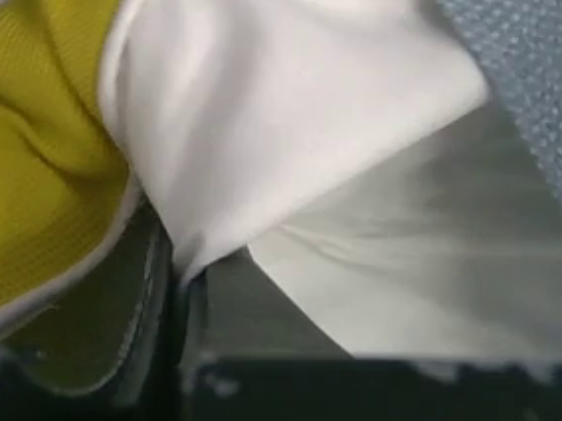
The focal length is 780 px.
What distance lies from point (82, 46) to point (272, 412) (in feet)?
0.41

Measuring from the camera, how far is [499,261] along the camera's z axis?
22.2cm

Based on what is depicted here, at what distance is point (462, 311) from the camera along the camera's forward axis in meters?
0.22

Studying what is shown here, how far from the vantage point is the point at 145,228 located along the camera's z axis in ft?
0.39

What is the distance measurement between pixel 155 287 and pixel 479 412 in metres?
0.07

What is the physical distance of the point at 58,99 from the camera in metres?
0.15

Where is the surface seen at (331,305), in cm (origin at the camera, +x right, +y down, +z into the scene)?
(1.3, 2.4, 20.7)

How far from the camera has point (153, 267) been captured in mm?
102

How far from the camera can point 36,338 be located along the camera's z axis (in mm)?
79

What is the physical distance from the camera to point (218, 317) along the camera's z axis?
0.09 meters

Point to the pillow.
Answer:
[280, 58]

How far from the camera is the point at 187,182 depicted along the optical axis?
131 millimetres

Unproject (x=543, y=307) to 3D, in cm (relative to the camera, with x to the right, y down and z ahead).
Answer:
(7.1, 2.6, 22.2)
